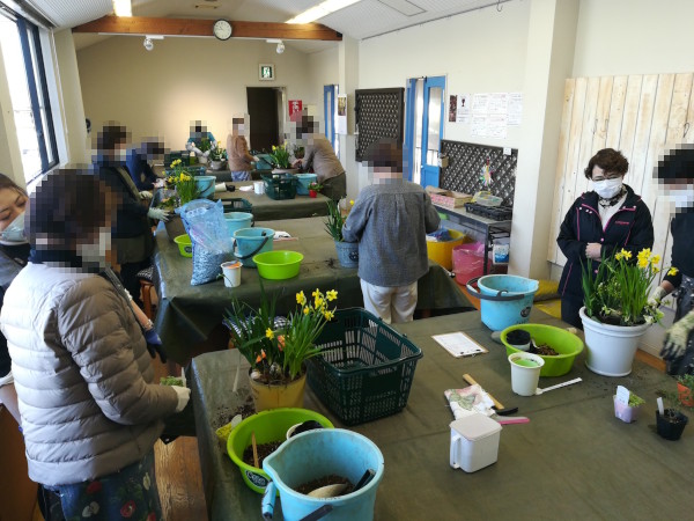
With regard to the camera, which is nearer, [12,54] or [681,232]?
[681,232]

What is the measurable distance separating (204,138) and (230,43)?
2.85m

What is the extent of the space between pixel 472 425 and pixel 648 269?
0.90 meters

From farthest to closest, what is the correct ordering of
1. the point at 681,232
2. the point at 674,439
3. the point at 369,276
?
the point at 369,276 → the point at 681,232 → the point at 674,439

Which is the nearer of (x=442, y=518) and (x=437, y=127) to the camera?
(x=442, y=518)

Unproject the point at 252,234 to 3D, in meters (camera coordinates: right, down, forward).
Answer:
(-0.57, -0.16, 3.01)

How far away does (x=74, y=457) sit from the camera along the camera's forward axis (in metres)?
1.24

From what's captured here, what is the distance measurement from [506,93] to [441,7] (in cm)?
148

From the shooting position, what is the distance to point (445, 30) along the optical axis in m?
5.71

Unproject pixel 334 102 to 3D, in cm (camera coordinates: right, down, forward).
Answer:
(-24, -306, 964)

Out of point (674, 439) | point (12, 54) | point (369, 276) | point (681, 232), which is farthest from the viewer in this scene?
point (12, 54)

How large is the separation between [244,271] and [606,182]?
194 cm

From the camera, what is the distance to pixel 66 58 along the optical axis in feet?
23.5

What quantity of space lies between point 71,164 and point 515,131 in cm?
420

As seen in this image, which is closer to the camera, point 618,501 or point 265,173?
point 618,501

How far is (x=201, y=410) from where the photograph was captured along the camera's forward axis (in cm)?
154

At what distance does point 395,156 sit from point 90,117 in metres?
8.92

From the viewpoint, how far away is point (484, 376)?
5.46ft

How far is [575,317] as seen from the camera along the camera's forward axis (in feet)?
8.63

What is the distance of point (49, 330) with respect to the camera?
44.5 inches

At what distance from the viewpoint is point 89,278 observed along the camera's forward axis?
1.17 metres

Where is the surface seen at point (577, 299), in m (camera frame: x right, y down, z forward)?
(1.21, 0.20, 2.61)

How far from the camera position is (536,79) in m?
4.07
